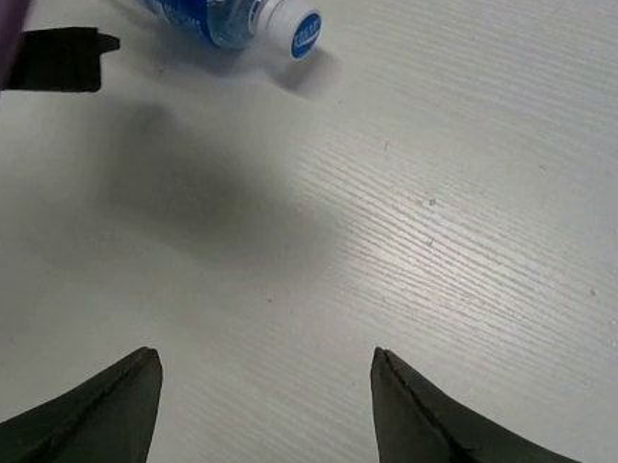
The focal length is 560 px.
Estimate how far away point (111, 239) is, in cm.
33.9
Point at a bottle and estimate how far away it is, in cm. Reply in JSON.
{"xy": [229, 0], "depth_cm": 29.5}
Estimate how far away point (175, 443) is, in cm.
30.8
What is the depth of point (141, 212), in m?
0.337
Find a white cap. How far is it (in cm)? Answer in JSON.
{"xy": [290, 22], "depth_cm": 29.0}
